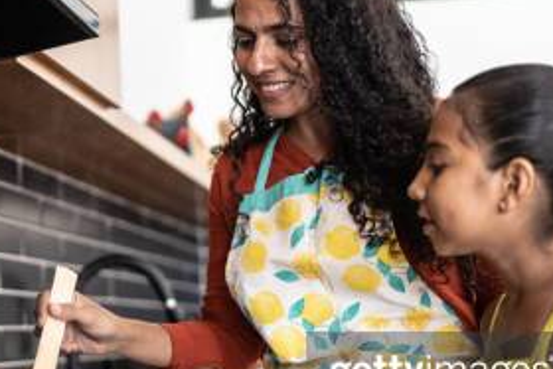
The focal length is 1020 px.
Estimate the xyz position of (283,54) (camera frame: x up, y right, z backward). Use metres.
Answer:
(0.16, 0.01, -1.25)

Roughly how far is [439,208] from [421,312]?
0.54 ft

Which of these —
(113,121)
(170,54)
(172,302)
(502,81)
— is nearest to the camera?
(502,81)

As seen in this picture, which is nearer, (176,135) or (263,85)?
(263,85)

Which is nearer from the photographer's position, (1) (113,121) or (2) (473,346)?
(2) (473,346)

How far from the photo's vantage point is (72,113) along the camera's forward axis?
1.48 metres

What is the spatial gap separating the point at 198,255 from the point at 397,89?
2.16 metres

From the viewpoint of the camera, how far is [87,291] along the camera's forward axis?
6.99ft

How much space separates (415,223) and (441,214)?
127 millimetres

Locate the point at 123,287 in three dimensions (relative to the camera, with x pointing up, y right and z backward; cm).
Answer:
(-25, -37, -244)

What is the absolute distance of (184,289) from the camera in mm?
3106

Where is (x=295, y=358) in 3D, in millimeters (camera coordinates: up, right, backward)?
(-201, 22, -1182)

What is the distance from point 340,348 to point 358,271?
0.09 metres

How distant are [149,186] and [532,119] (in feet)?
4.39

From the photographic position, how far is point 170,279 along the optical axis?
2925 mm

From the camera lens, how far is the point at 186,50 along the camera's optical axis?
3923 millimetres

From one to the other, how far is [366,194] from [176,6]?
2599 millimetres

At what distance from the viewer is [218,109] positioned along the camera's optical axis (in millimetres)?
3865

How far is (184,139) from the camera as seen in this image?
7.21ft

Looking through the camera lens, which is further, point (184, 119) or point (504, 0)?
point (504, 0)

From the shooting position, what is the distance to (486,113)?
1.08 meters

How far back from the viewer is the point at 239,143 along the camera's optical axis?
136 centimetres

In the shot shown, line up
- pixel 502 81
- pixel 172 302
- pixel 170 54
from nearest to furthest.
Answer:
1. pixel 502 81
2. pixel 172 302
3. pixel 170 54
